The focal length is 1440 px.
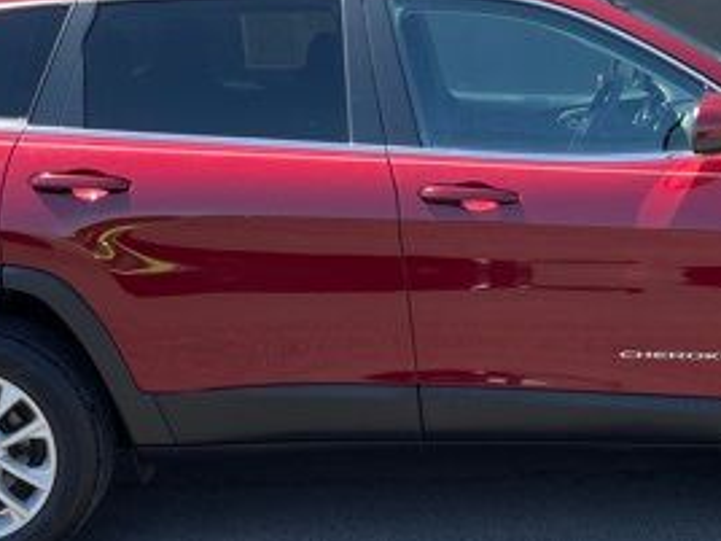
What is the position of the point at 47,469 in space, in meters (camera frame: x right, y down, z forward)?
(-0.90, 0.57, 4.29)

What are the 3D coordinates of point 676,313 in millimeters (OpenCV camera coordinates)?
(891, 123, 4020)

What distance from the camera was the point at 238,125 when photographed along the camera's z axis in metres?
4.22

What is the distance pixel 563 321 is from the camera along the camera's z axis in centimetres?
406

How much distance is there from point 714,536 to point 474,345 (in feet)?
3.25

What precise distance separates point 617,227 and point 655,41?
0.60 m

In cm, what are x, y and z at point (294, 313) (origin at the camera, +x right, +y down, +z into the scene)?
(-18, 12, 413)

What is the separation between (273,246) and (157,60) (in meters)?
0.67

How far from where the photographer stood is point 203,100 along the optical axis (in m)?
4.24

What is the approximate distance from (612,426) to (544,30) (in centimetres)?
119

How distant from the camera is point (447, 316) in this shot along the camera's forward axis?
408 centimetres

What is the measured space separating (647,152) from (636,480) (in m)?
1.29

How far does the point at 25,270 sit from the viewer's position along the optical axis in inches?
165

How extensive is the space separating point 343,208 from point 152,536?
128 cm

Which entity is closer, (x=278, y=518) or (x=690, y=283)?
(x=690, y=283)

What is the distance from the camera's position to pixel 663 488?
15.6 feet

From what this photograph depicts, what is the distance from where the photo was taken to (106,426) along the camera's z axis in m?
4.30

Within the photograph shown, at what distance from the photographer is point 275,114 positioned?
4221 millimetres

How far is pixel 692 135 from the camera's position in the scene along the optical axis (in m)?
3.95
